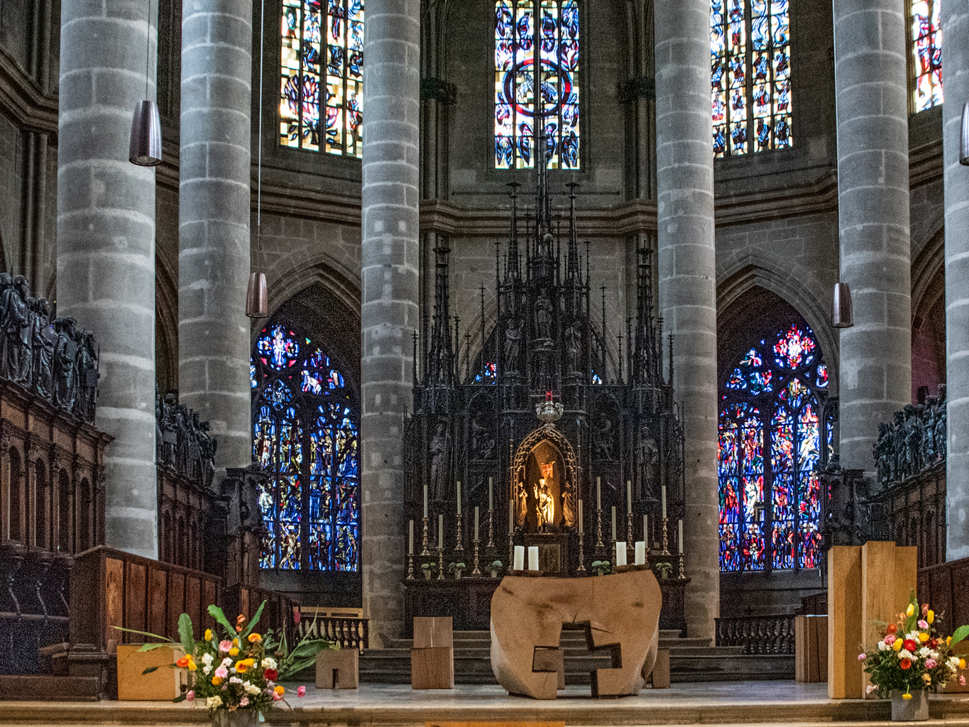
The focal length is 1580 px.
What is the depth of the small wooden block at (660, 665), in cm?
1481.2
